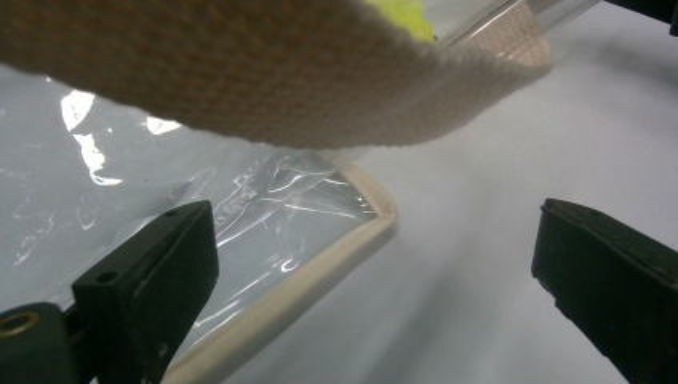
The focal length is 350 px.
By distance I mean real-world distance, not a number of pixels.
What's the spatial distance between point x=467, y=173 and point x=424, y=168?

1.0 inches

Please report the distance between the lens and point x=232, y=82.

1.4 inches

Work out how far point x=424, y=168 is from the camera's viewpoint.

7.8 inches

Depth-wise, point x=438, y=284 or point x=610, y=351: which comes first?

Point x=610, y=351

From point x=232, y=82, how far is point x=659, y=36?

22.5 inches

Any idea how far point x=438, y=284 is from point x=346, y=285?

1.6 inches

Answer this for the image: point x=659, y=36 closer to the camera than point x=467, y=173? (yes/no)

No

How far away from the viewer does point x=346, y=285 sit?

5.7 inches

